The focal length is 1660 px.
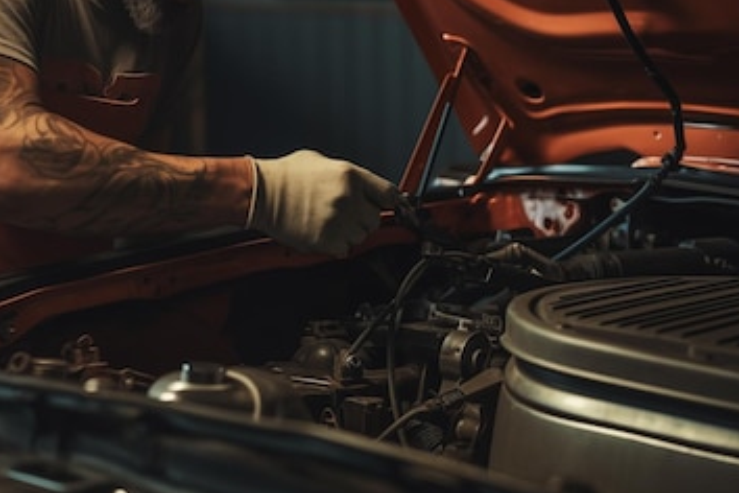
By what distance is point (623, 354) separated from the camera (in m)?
1.45

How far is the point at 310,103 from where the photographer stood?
21.2 feet

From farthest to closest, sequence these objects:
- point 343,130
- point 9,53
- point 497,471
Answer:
1. point 343,130
2. point 9,53
3. point 497,471

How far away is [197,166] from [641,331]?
2.21ft

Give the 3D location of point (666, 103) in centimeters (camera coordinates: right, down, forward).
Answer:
(42, -20, 235)

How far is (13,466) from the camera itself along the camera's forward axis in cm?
134

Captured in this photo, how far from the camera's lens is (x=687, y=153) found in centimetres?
234

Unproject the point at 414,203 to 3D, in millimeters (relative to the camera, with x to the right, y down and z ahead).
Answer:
(60, -57, 2222)

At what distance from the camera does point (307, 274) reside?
215 centimetres

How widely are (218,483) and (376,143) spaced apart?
16.4 ft

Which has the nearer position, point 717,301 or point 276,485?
point 276,485

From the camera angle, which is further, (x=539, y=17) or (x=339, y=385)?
(x=539, y=17)

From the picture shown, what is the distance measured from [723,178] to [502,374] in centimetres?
61

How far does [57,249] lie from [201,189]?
20 cm

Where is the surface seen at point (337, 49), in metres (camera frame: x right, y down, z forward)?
(-0.12, -0.76, 6.34)

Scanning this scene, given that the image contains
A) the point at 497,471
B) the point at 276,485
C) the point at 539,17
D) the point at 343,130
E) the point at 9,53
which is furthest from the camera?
the point at 343,130

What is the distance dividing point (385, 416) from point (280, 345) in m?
0.34

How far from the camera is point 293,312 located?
213 centimetres

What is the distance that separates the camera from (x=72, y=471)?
1.34m

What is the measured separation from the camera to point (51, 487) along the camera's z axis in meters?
1.30

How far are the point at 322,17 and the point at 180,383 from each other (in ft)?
16.4

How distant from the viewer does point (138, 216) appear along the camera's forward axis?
1.95 metres

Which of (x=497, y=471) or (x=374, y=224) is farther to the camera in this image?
(x=374, y=224)
